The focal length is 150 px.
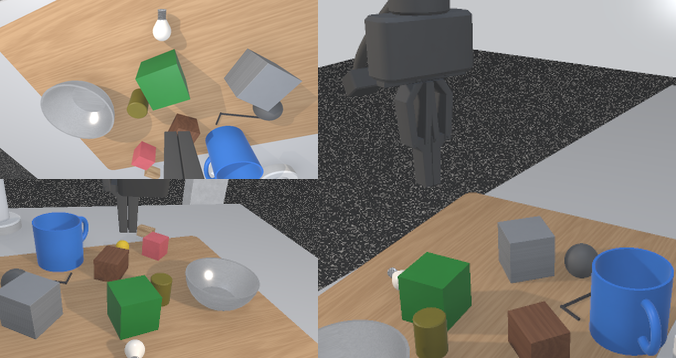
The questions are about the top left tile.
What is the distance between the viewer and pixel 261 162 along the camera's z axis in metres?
0.386

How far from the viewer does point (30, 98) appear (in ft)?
0.989

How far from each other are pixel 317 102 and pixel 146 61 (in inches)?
12.48

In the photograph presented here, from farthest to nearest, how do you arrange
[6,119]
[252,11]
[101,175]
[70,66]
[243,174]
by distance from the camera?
[101,175], [6,119], [243,174], [70,66], [252,11]

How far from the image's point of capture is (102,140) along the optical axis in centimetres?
36.0

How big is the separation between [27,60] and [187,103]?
284 millimetres

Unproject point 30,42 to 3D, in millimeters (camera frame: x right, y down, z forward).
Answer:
(-199, -74, 240)

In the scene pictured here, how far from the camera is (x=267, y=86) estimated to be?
203 millimetres

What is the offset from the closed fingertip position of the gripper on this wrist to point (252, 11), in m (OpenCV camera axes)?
(0.111, -0.144, 0.087)

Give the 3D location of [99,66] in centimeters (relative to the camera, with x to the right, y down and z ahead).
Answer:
(-9.9, -3.9, 25.8)

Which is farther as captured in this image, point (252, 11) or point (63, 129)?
point (63, 129)

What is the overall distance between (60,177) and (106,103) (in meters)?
0.388

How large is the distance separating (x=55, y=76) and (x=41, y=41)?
0.062 metres

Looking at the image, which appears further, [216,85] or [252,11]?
[216,85]

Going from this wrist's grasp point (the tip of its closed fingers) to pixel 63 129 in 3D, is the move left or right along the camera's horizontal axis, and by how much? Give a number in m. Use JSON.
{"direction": "left", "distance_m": 0.185}

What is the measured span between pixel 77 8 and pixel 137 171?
402 millimetres

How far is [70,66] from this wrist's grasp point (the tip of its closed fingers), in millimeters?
228

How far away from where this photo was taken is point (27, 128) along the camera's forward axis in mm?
348

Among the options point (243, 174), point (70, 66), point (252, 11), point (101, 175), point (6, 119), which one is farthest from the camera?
point (101, 175)

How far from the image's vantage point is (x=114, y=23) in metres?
0.221

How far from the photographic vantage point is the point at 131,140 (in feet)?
1.169

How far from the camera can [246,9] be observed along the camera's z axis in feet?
0.676

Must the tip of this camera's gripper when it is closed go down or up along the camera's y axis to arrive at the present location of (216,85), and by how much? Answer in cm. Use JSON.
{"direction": "up", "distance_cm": 4.6}

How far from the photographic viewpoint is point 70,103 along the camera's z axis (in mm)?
290

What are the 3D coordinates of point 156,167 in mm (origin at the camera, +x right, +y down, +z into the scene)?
(-7, 208, 411)

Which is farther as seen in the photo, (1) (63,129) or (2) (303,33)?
(1) (63,129)

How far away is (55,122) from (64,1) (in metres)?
0.195
